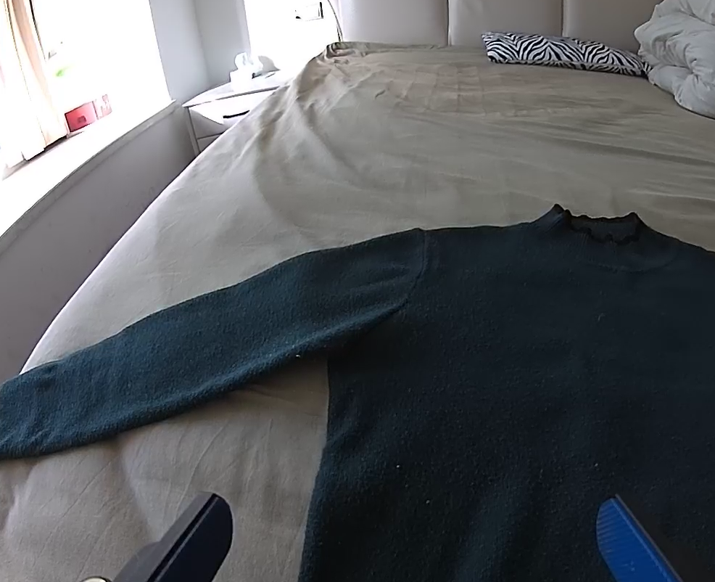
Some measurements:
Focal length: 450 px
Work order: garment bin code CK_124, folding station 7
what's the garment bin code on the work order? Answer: The garment bin code is CK_124.
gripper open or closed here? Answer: The gripper is open, with its two fingers well apart.
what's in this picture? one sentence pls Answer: A dark teal long-sleeved sweater is laid out on a bed with a beige sheet, with a zebra-print pillow and a bunched white duvet at the far end and two gripper fingers at the bottom edge.
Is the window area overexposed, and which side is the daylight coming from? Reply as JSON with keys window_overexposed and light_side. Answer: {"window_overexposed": true, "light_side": "left"}
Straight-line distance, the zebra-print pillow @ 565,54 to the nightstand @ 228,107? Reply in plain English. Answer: The direct distance between the zebra-print pillow @ 565,54 and the nightstand @ 228,107 works out to 135.7 cm.
